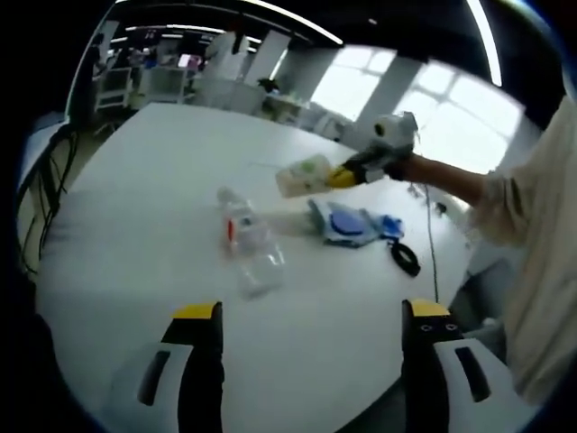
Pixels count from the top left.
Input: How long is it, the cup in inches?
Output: 3.6
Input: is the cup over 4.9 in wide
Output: no
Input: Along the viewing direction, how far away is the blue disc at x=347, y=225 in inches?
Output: 17.5
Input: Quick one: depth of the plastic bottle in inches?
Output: 10.5
